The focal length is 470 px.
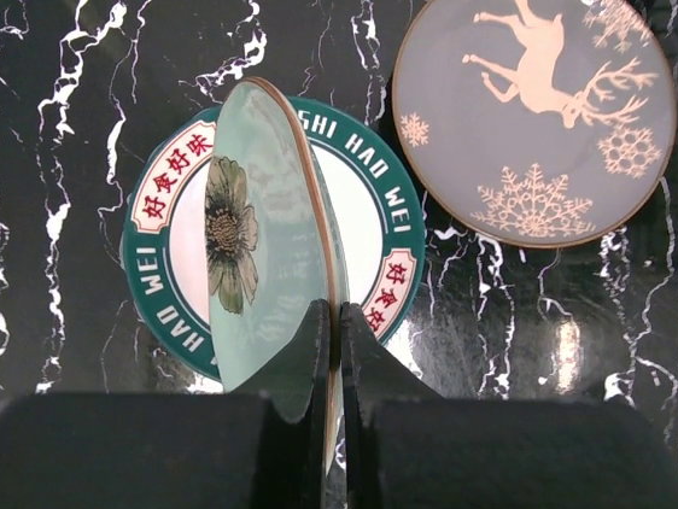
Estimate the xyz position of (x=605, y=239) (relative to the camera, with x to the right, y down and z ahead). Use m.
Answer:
(0.208, -0.012, 0.362)

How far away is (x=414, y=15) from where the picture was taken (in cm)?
36.9

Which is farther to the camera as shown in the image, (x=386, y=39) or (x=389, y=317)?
(x=386, y=39)

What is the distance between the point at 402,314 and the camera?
12.35 inches

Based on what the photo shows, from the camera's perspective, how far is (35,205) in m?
0.339

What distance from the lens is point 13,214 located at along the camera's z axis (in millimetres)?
338

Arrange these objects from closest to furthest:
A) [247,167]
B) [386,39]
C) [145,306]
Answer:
[247,167] → [145,306] → [386,39]

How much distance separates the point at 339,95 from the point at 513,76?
0.434ft

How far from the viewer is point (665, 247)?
14.36 inches

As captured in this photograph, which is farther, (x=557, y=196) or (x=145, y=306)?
(x=557, y=196)

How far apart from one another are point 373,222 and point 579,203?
153 mm

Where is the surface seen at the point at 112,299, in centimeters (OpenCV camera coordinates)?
(-16.2, 3.2, 33.7)

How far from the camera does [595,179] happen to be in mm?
344

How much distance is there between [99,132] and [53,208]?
0.064 m

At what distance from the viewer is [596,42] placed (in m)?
0.353

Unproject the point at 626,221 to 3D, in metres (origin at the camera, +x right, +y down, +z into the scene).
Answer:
(0.228, -0.026, 0.365)

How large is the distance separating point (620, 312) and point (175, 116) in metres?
0.371

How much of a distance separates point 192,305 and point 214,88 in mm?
164

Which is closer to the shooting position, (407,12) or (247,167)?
(247,167)

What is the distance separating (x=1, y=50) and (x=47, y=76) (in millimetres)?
38

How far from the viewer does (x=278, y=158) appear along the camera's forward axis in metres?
0.173

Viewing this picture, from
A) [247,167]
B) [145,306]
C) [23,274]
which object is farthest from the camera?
[23,274]

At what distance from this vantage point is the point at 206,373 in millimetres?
304
